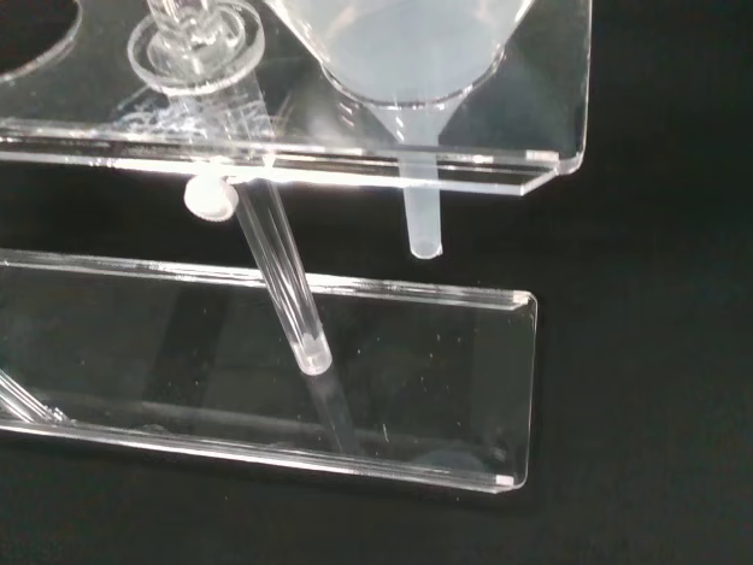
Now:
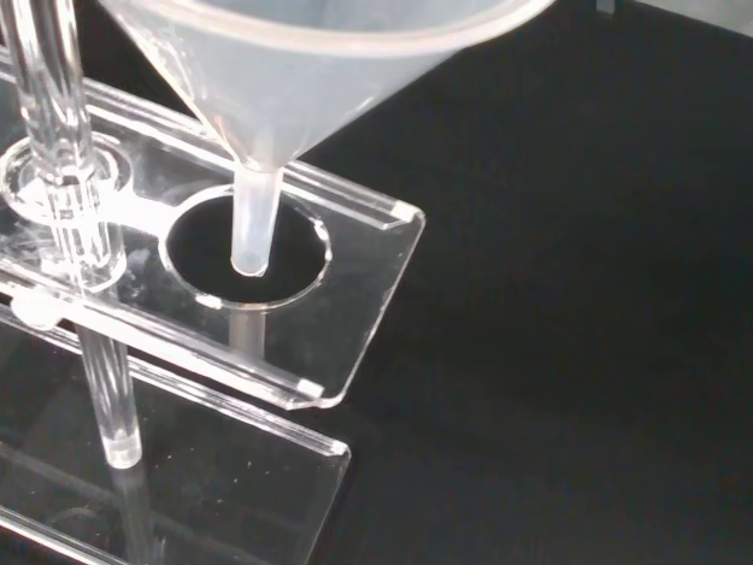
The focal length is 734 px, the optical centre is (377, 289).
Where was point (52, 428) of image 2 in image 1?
[239, 356]
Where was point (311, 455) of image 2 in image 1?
[496, 314]
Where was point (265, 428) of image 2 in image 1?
[440, 301]
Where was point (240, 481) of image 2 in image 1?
[435, 355]
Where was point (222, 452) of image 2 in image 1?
[407, 334]
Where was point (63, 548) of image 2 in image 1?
[291, 461]
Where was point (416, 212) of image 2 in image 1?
out of view
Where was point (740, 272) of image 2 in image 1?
out of view
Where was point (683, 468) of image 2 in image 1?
out of view
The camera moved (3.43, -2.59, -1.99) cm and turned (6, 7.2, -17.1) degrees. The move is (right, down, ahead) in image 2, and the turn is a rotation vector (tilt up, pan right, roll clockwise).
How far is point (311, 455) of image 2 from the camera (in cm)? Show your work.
In image 1: (496, 314)
Lens distortion: small
With the camera's turn undone = (496, 314) rotated by (-6, -7.2, 17.1) degrees = (381, 410)
Shift in x = 381 - 311 = 70 px
Pixels from centre = 381 - 377 = 4 px
Depth = (focal length * move right - pixels from centre * move ahead) / shift = (734 * 3.43 - 4 * (-1.99)) / 70 = (2517.62 - (-7.96)) / 70 = 2525.58 / 70 = 36.1 cm
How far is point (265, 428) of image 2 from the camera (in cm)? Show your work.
In image 1: (440, 301)
Lens distortion: small
With the camera's turn undone = (440, 301) rotated by (-6, -7.2, 17.1) degrees = (331, 382)
Shift in x = 331 - 265 = 66 px
Pixels from centre = 331 - 377 = -46 px
Depth = (focal length * move right - pixels from centre * move ahead) / shift = (734 * 3.43 - (-46) * (-1.99)) / 66 = (2517.62 - 91.54) / 66 = 2426.08 / 66 = 36.8 cm
